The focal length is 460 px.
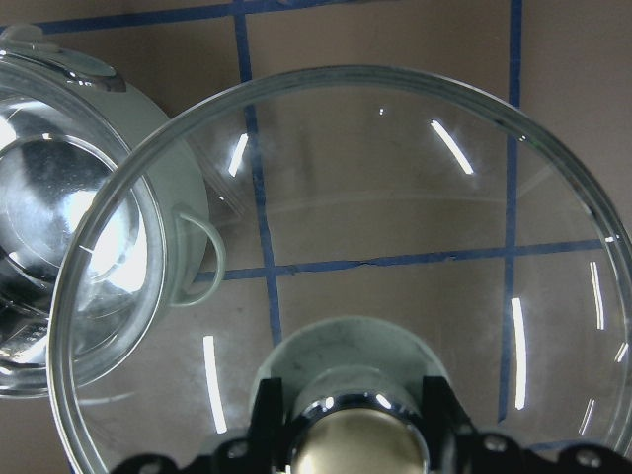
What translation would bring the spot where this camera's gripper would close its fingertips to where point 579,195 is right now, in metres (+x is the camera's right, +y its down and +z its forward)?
(0.092, -0.075, 0.022)

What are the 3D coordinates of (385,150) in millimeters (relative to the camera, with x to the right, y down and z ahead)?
(56, -72, 374)

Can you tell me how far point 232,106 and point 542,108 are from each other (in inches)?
13.22

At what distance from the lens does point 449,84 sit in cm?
17.8

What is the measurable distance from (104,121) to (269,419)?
228 mm

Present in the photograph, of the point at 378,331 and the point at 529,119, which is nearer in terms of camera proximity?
the point at 378,331

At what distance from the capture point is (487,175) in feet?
1.297

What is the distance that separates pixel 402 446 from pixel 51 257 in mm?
397

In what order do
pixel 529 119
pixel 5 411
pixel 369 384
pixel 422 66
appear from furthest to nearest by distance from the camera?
pixel 5 411 → pixel 422 66 → pixel 529 119 → pixel 369 384

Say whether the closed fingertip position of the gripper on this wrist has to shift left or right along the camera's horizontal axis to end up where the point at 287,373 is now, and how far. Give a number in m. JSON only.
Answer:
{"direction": "left", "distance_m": 0.022}

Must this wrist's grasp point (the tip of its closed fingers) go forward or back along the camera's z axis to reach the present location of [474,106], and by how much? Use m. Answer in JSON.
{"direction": "forward", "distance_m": 0.019}

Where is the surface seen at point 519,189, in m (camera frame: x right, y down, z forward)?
(0.178, -0.044, 0.402)

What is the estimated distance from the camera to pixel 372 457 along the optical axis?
123 mm

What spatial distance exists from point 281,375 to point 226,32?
0.335 metres

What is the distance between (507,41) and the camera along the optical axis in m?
0.396

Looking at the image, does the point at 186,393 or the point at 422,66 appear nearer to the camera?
the point at 422,66

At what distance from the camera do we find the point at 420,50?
0.398 m

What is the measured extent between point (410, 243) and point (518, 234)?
10.0cm

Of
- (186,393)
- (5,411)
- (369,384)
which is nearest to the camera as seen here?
(369,384)

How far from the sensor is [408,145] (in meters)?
0.353

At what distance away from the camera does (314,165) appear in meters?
0.398

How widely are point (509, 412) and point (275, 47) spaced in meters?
0.391

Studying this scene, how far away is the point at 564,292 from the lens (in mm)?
399

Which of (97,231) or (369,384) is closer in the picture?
(369,384)

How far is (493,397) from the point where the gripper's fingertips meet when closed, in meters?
0.347

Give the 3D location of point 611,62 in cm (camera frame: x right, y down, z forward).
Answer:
(25.9, -15.5, 40.2)

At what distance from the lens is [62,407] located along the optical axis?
0.611 ft
